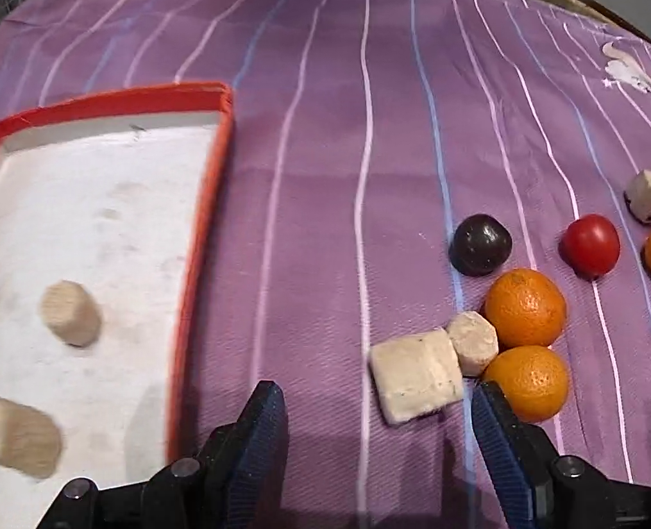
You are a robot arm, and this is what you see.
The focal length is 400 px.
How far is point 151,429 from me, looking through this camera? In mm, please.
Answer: 138 mm or so.
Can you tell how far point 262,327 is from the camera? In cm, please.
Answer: Maybe 16.1 cm.
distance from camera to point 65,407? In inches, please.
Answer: 5.5 in from the camera.
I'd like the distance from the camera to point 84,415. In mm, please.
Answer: It's about 138 mm away.
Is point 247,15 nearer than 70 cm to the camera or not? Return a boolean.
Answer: True
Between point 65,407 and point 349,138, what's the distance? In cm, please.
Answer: I get 20.0 cm.
